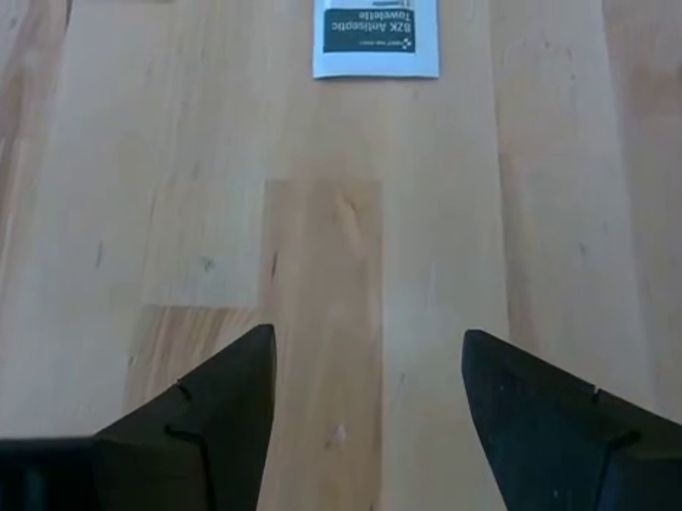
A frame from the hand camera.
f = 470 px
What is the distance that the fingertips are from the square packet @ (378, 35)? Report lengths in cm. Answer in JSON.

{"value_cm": 13.6}

